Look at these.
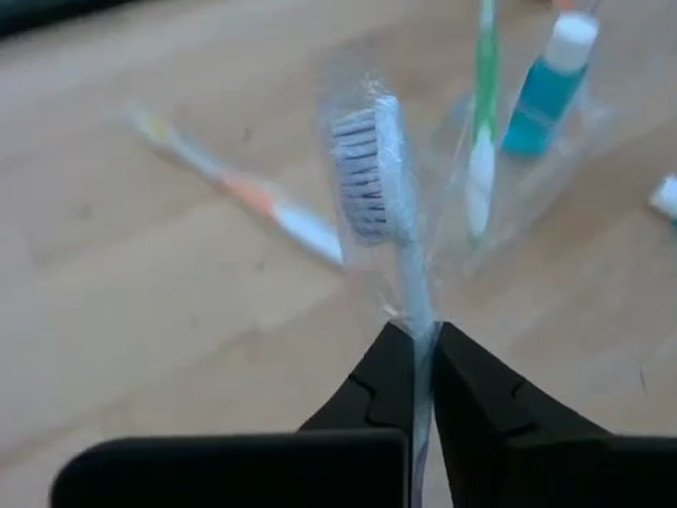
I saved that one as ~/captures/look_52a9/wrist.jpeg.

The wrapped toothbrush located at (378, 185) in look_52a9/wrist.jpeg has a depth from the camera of 108 mm.
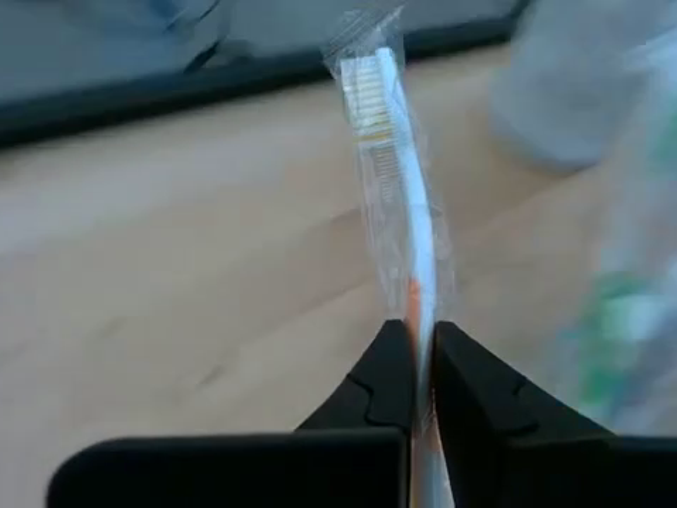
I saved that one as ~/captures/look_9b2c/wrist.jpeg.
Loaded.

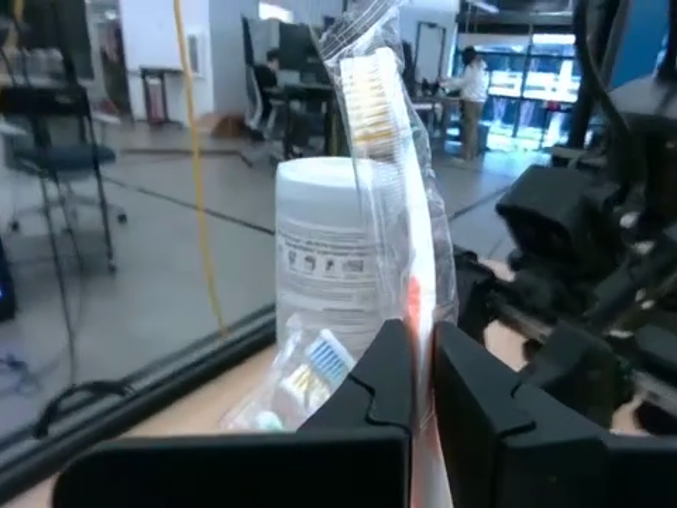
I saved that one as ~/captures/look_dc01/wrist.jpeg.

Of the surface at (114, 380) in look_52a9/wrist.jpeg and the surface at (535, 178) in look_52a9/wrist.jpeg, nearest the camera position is the surface at (114, 380) in look_52a9/wrist.jpeg.
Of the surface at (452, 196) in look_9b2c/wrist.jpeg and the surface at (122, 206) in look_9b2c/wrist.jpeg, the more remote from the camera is the surface at (452, 196) in look_9b2c/wrist.jpeg.
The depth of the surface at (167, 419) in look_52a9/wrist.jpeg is 244 mm.
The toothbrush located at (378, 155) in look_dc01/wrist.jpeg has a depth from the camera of 129 mm.
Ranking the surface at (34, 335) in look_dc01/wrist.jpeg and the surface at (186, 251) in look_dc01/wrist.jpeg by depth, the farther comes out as the surface at (186, 251) in look_dc01/wrist.jpeg.
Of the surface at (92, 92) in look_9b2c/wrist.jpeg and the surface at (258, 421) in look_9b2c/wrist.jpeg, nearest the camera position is the surface at (258, 421) in look_9b2c/wrist.jpeg.
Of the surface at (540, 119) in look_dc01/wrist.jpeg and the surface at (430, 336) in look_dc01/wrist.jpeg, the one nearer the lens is the surface at (430, 336) in look_dc01/wrist.jpeg.
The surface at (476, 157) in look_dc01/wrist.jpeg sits 5460 mm from the camera.
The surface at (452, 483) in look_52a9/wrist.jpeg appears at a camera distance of 81 mm.
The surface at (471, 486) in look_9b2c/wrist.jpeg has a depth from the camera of 71 mm.
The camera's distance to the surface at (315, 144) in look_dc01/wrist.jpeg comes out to 5056 mm.
